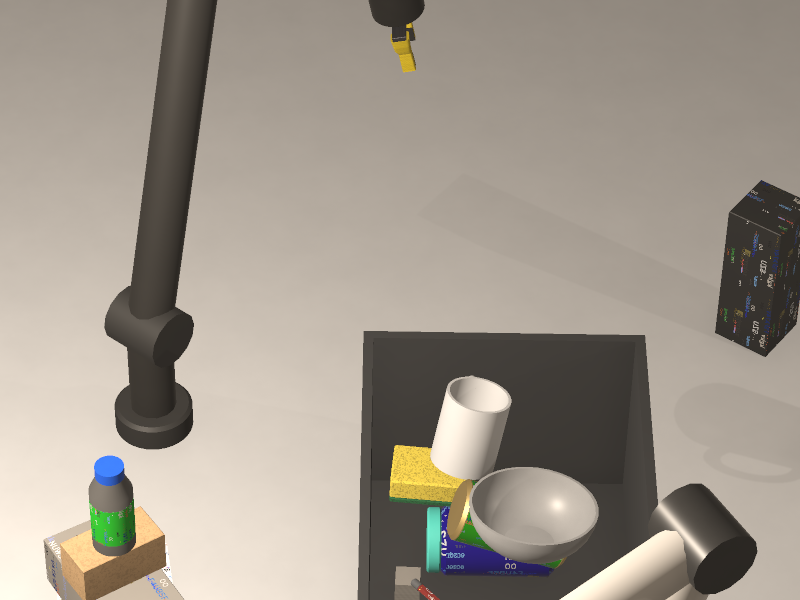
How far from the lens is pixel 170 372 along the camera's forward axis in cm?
339.3

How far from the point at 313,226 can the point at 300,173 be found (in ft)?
0.332

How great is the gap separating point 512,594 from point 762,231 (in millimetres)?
515

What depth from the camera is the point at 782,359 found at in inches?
140.17

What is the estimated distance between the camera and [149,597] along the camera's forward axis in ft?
10.340

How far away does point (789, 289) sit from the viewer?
3532 millimetres

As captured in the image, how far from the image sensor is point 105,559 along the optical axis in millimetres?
3123

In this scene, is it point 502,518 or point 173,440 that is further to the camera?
point 173,440

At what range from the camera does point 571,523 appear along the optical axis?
3.156 m

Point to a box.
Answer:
(761, 270)

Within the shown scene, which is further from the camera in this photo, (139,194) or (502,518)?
(139,194)

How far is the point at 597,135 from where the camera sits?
385.8 centimetres

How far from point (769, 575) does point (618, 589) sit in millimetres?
697

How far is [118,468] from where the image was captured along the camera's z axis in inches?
120.73

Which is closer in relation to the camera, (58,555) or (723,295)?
(58,555)

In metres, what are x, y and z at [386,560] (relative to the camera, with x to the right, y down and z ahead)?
(-0.015, 0.282, 3.314)

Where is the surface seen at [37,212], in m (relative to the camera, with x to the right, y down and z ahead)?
(-0.441, -0.107, 3.733)

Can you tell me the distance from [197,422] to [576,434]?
43.8cm
